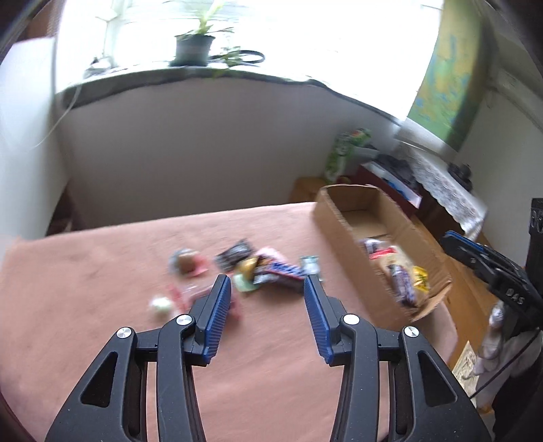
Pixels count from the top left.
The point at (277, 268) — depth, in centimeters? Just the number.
26.0
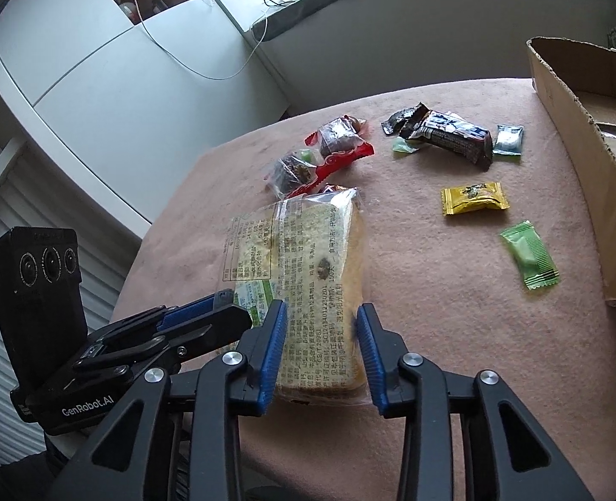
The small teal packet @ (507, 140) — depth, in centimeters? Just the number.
15.4
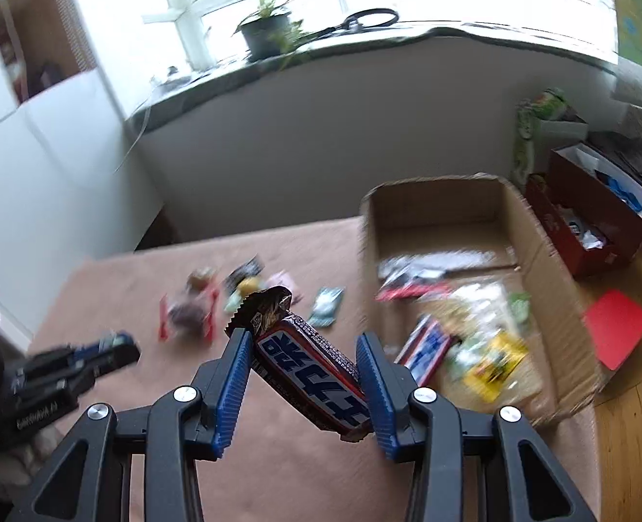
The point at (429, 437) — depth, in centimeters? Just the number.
6.1
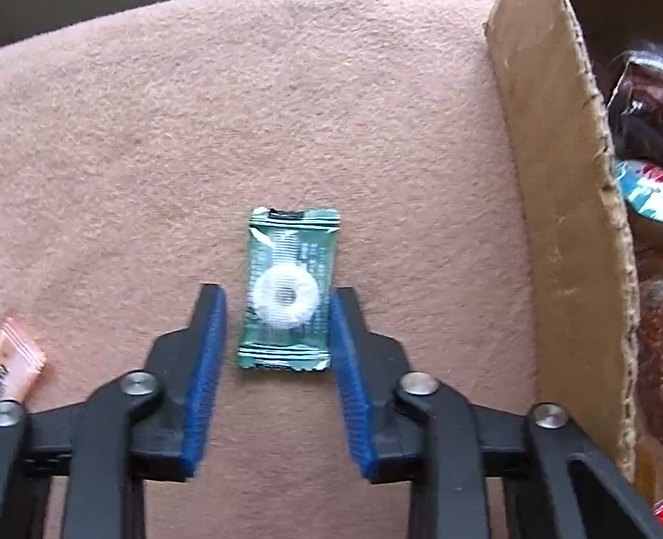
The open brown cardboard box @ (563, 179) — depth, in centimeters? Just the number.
9.1
